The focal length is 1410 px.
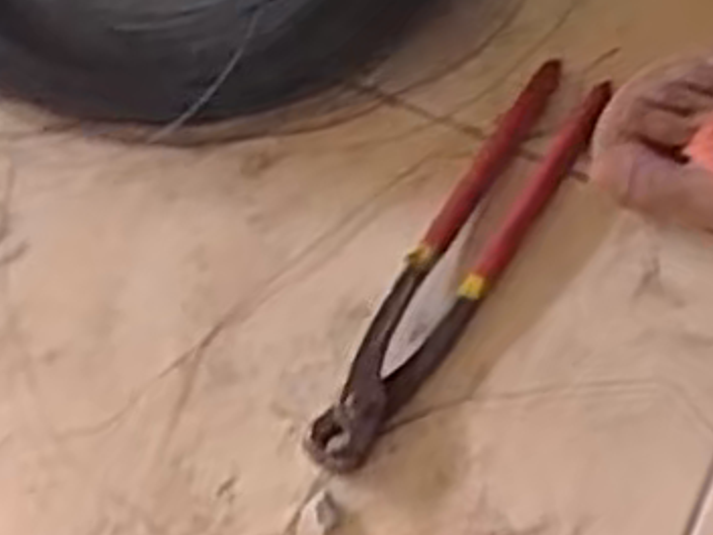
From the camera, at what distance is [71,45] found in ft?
2.125

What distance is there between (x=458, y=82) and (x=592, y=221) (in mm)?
100

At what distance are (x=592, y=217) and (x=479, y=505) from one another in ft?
0.462

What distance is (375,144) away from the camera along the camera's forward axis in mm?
668

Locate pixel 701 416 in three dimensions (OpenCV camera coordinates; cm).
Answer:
(14.6, 6.3, 59.0)

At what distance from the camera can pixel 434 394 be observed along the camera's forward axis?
61.2 centimetres

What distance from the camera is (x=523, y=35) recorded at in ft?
2.247

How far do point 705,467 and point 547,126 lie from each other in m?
0.177

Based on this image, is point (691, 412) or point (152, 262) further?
point (152, 262)

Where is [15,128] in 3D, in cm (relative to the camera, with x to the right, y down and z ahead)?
(-16.3, -6.7, 69.3)

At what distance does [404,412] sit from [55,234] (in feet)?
0.608

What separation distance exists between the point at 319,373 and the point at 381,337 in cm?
3.2

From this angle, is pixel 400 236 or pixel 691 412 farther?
pixel 400 236

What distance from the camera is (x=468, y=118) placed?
2.193 feet

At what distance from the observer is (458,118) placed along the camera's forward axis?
2.195 ft

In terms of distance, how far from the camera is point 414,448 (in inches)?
23.75

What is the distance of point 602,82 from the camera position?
666 mm

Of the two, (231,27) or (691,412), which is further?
(231,27)

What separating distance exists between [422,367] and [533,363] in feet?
0.160

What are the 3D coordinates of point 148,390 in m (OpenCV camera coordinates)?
(-0.089, 0.053, 0.629)

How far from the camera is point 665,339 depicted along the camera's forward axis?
614 millimetres
